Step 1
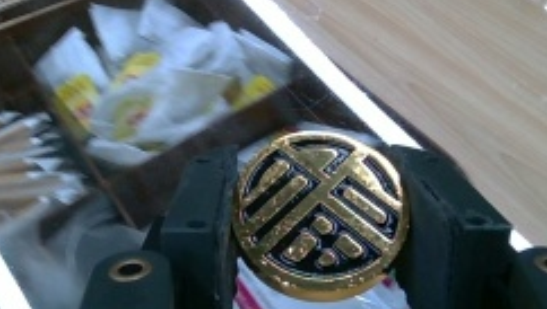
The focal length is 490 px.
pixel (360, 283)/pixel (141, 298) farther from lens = pixel (360, 283)
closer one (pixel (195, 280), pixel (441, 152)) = pixel (195, 280)
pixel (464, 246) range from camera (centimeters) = 7.2
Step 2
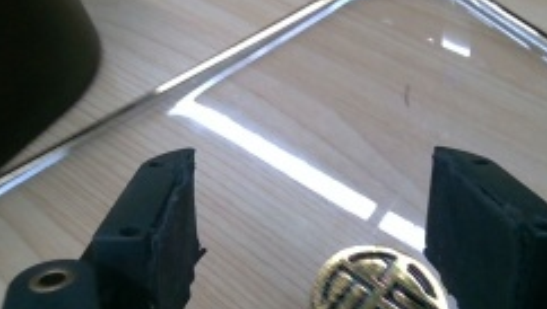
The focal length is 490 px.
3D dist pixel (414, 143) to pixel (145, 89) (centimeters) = 11.2
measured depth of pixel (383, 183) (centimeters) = 17.2
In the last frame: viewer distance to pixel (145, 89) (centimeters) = 20.8
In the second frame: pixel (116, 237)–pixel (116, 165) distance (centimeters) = 12.5
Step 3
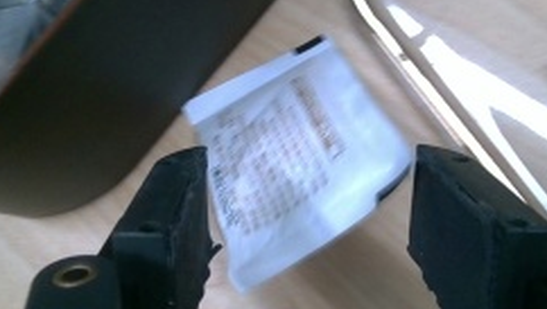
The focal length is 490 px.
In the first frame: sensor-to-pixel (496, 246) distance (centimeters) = 7.2
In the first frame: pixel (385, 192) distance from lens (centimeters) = 9.1
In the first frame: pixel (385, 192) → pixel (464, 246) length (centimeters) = 2.1
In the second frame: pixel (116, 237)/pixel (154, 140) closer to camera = pixel (116, 237)
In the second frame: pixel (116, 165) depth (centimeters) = 18.8
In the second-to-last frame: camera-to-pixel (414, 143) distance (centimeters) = 17.9
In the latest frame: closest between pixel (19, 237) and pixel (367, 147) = pixel (367, 147)
